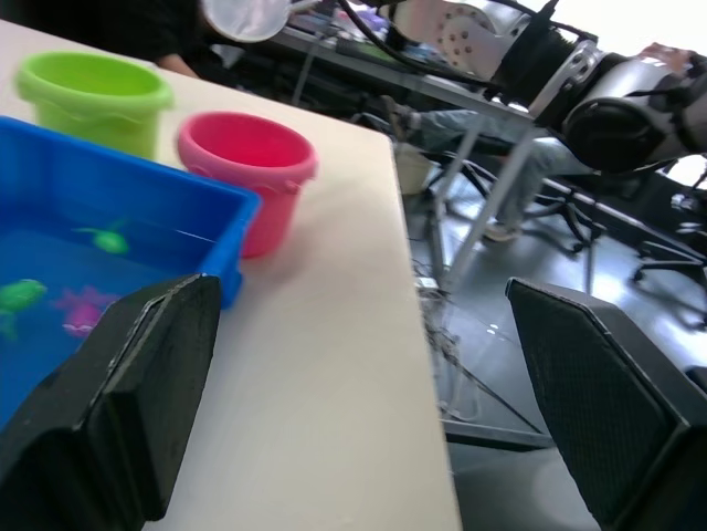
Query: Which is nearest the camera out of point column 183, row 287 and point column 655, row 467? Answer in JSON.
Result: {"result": "point column 655, row 467"}
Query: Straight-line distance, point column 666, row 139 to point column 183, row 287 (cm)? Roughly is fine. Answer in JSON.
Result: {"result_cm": 33}
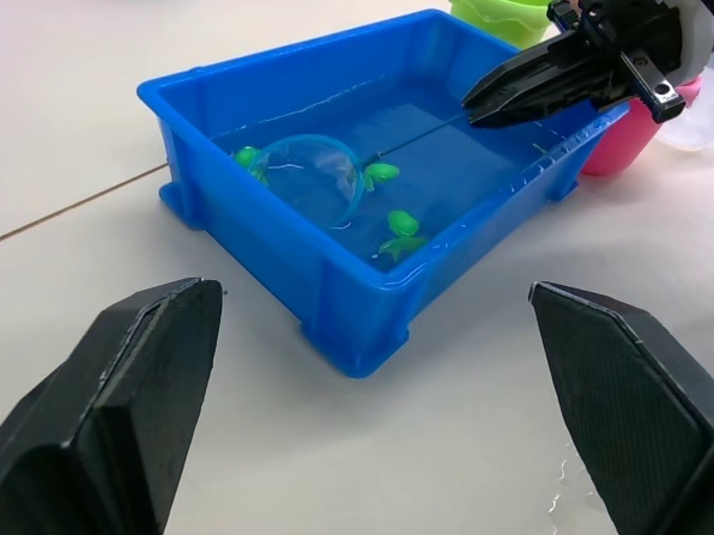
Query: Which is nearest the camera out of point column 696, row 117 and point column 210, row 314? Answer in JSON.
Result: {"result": "point column 210, row 314"}
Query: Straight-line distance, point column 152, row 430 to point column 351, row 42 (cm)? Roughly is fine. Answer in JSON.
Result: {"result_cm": 30}
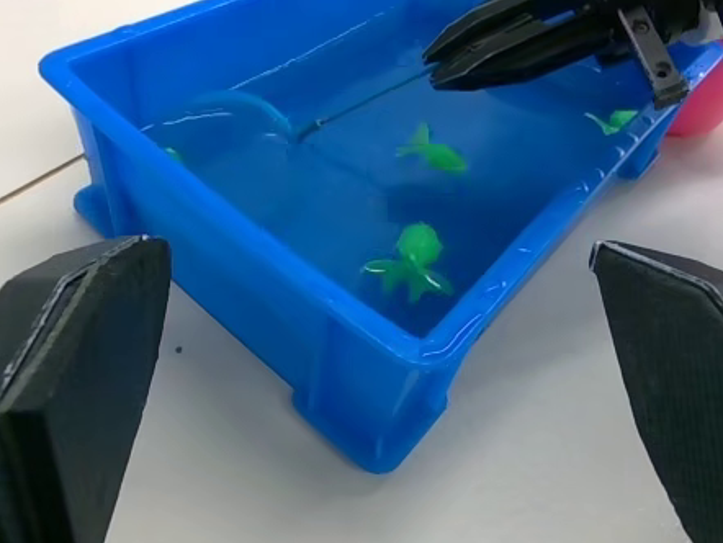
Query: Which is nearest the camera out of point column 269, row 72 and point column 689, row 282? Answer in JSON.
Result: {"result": "point column 689, row 282"}
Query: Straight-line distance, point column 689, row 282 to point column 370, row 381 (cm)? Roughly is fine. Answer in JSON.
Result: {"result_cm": 13}
